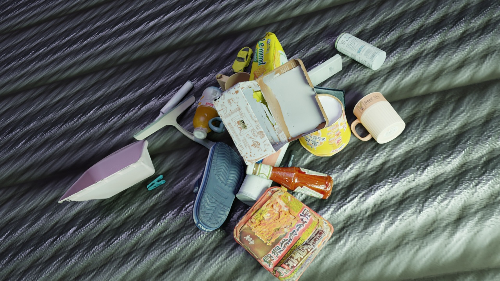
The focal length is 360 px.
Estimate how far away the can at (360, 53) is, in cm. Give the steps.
Edge pixels: (336, 39), (383, 62)
Physical size across the view ≈ 15.5 cm
Size in the image = √((383 − 336)² + (62 − 39)²) = 52 px
Distance from the camera = focal length × physical size ÷ size in the image = 360 × 15.5 ÷ 52 = 107.3 cm
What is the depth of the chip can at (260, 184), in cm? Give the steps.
Edge pixels: (288, 143), (237, 198)
Physical size across the view ≈ 19.3 cm
Size in the image = √((288 − 237)² + (198 − 143)²) = 75 px
Distance from the camera = focal length × physical size ÷ size in the image = 360 × 19.3 ÷ 75 = 92.6 cm
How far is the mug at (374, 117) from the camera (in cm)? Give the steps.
Edge pixels: (359, 99), (392, 140)
Physical size across the view ≈ 13.1 cm
Size in the image = √((392 − 359)² + (140 − 99)²) = 53 px
Distance from the camera = focal length × physical size ÷ size in the image = 360 × 13.1 ÷ 53 = 89.0 cm
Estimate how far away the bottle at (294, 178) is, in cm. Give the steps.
Edge pixels: (247, 166), (331, 188)
Physical size across the view ≈ 20.8 cm
Size in the image = √((331 − 247)² + (188 − 166)²) = 87 px
Distance from the camera = focal length × physical size ÷ size in the image = 360 × 20.8 ÷ 87 = 86.1 cm
